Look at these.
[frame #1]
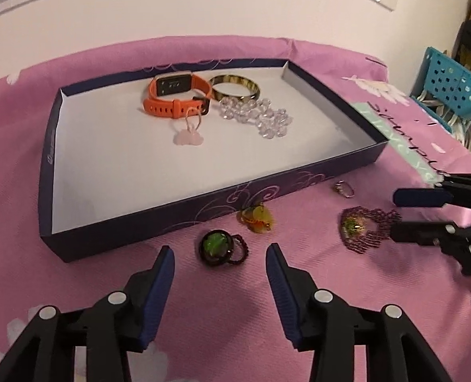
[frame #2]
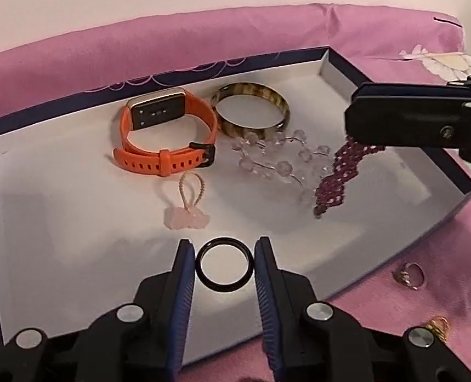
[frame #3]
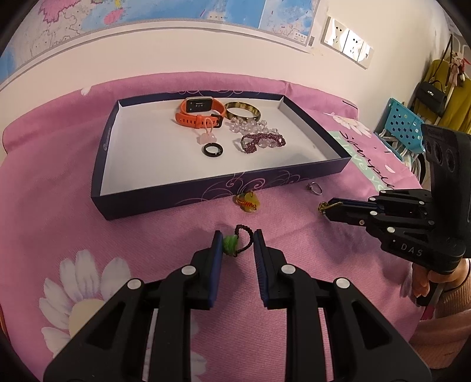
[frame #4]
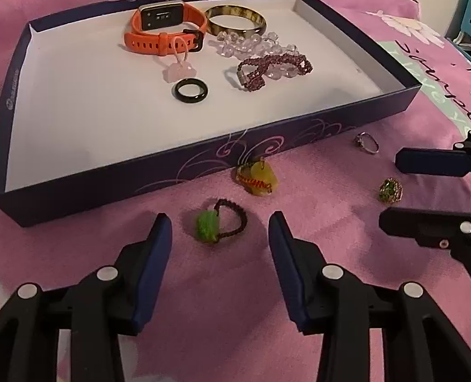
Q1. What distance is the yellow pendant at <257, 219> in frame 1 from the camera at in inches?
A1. Looks like 6.2in.

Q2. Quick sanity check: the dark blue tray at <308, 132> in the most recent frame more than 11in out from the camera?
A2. nope

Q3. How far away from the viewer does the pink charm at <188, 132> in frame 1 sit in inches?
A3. I'd say 8.2in.

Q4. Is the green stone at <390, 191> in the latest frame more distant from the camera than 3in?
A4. yep

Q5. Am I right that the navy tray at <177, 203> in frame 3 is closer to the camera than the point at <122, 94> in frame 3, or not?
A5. yep

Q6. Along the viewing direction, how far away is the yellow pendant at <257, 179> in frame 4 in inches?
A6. The camera is 5.6in from the yellow pendant at <257, 179> in frame 4.

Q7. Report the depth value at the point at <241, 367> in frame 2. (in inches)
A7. Around 5.7in.

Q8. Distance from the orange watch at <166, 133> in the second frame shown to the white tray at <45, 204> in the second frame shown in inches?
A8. That's roughly 3.8in.

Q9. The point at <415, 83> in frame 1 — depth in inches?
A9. The depth is 26.6in.

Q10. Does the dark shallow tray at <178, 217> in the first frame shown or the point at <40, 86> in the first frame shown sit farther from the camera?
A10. It would be the point at <40, 86> in the first frame shown.

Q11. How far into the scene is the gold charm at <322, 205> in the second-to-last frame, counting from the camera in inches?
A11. I'd say 6.6in.

